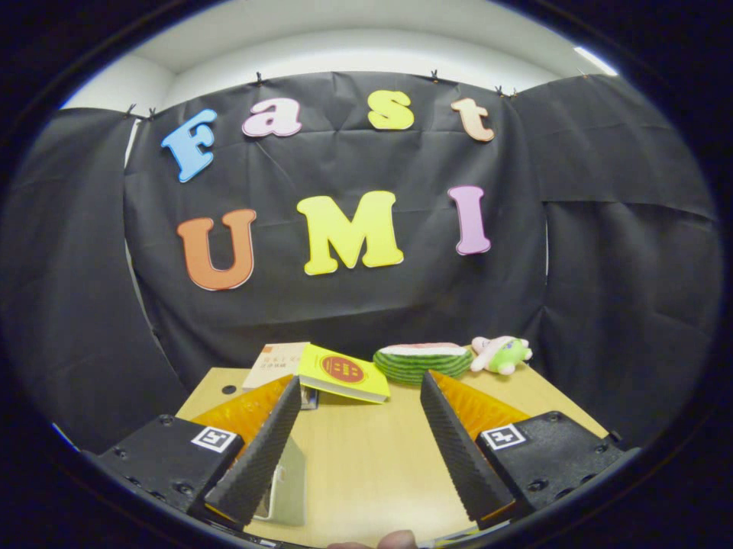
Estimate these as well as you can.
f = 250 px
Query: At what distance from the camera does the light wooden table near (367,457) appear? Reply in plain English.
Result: From the lens, the light wooden table near (367,457) is about 39.6 cm away.
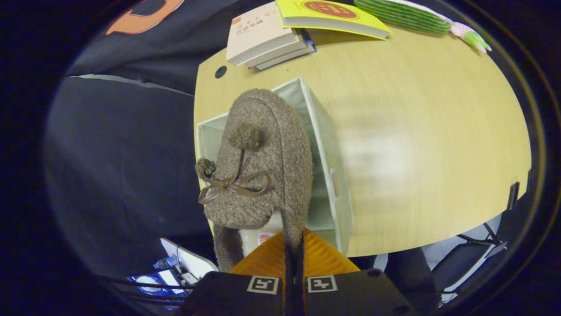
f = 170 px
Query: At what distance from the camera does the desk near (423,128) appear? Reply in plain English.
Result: From the lens, the desk near (423,128) is about 24.1 cm away.
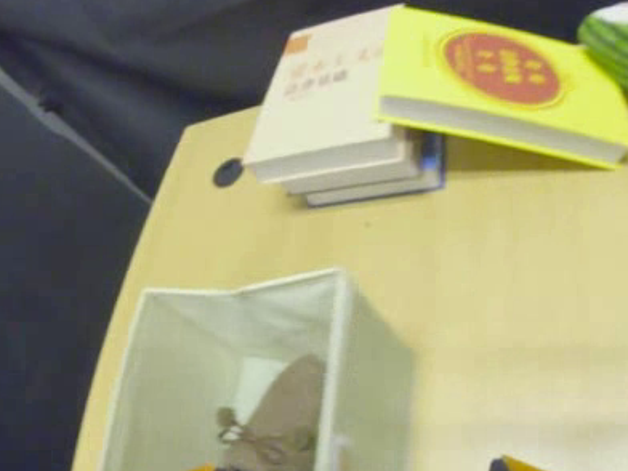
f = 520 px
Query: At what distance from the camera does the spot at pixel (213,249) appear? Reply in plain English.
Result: From the lens, the spot at pixel (213,249) is about 66.9 cm away.
